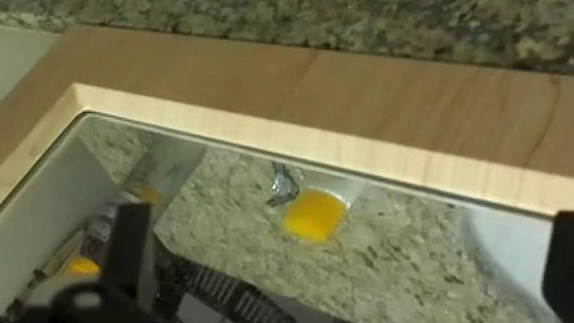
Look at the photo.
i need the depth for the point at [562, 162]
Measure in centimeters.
The point at [562, 162] sits about 29.1 cm away.
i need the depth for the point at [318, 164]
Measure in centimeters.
The point at [318, 164] sits about 35.8 cm away.
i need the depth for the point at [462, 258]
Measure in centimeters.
The point at [462, 258] sits about 65.3 cm away.
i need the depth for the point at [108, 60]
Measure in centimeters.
The point at [108, 60] sits about 46.0 cm away.
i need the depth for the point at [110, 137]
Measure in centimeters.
The point at [110, 137] sits about 47.5 cm away.
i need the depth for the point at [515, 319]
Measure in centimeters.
The point at [515, 319] sits about 68.8 cm away.
